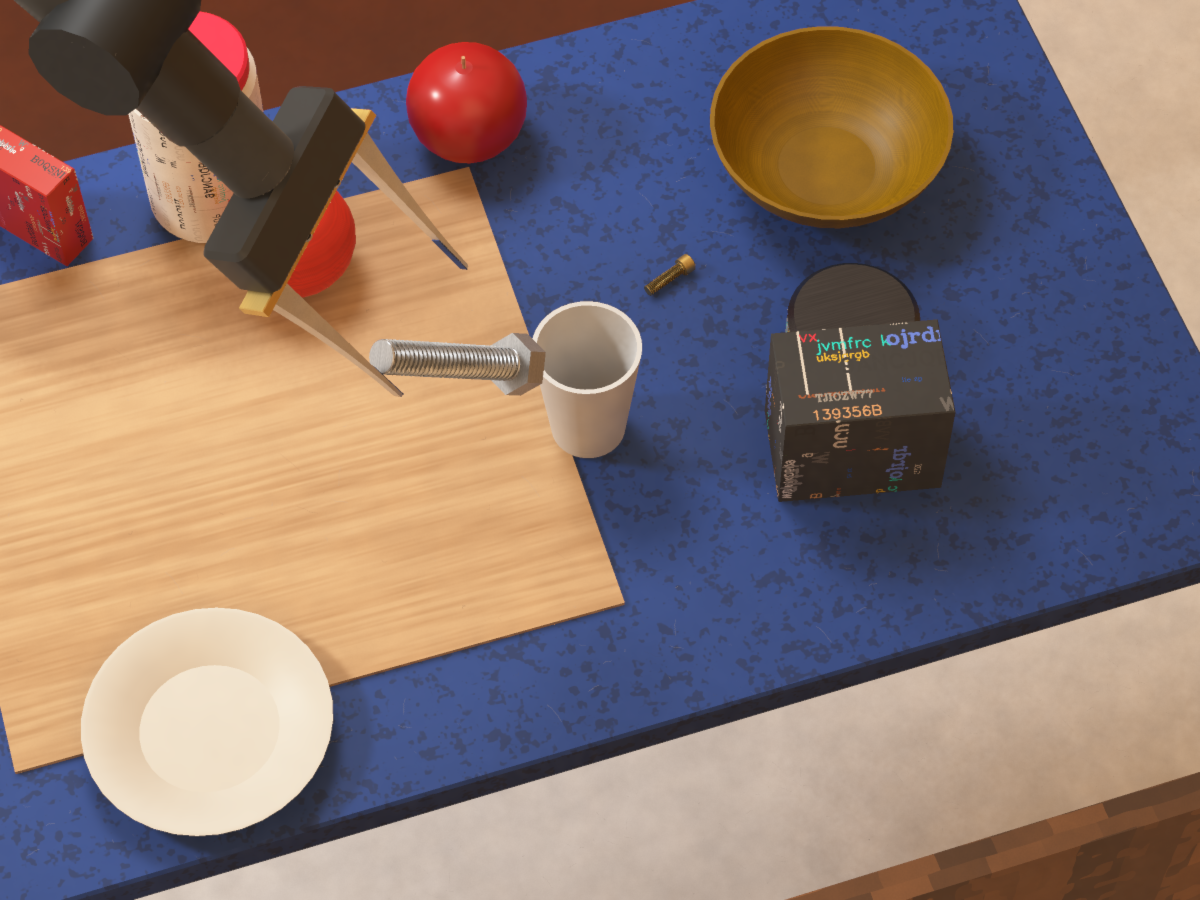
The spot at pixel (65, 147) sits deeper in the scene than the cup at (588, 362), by 0.6 meters.
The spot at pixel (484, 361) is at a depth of 1.6 meters.
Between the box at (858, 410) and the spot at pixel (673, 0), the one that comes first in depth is the box at (858, 410).
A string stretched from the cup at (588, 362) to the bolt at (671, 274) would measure 0.1 meters.
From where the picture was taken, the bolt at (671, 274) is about 1.9 meters away.
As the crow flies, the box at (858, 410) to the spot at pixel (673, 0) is 0.9 meters.
